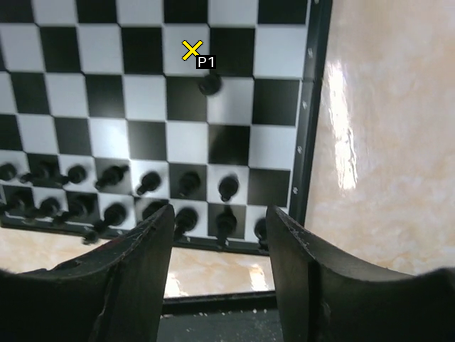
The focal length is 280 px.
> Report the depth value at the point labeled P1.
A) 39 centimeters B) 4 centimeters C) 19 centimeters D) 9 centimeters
C
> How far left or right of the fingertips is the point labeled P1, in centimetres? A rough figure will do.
2 centimeters to the left
